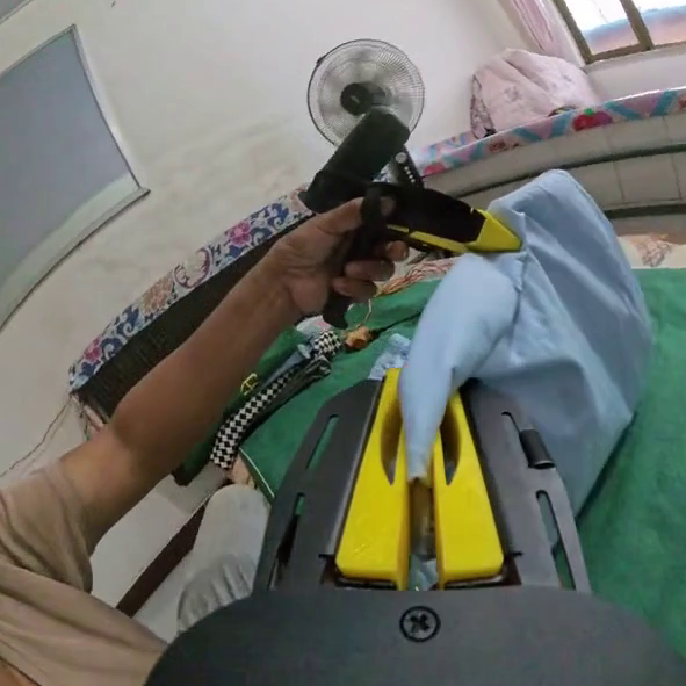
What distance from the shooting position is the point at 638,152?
0.774m

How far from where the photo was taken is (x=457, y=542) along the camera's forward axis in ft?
0.184

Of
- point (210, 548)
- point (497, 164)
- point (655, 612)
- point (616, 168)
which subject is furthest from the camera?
point (497, 164)

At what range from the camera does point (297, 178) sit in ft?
5.474

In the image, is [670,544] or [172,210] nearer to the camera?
[670,544]

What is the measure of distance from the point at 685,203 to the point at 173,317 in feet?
7.127

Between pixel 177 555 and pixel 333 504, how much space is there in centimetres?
187.2

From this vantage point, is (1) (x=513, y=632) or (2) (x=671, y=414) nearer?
(1) (x=513, y=632)

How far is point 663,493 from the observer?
0.206m

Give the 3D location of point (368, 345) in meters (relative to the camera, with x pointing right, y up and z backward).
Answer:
(0.076, -0.006, -0.994)

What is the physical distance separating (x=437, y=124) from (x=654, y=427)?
248.7 centimetres

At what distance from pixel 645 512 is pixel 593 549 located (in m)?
0.072

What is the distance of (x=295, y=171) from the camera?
5.443 feet

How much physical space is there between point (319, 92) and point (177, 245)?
3.058ft

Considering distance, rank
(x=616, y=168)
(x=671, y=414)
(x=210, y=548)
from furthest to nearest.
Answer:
1. (x=616, y=168)
2. (x=210, y=548)
3. (x=671, y=414)

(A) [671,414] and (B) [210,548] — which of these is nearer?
(A) [671,414]

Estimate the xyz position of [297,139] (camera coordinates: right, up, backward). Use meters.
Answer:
(-0.301, 1.102, -1.646)

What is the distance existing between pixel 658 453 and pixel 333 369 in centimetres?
84.8

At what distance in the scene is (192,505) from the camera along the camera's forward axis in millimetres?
1451

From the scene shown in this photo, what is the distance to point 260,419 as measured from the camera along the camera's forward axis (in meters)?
0.970

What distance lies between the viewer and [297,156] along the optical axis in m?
1.656

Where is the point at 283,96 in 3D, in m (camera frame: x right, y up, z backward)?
(-0.413, 1.367, -1.589)

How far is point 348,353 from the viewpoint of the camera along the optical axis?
103.5cm
